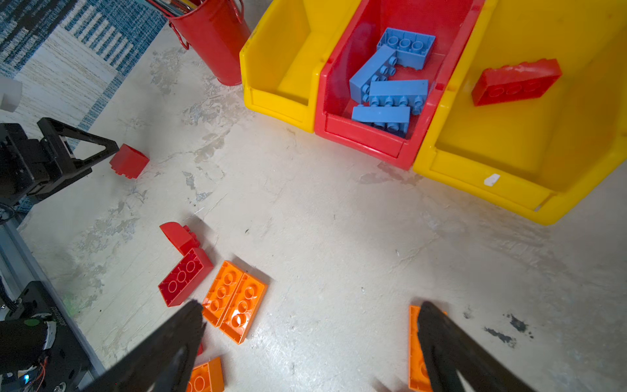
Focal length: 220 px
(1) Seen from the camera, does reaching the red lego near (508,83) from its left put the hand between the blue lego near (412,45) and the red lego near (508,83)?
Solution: Yes.
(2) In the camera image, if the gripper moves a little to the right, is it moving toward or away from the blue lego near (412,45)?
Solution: Toward.
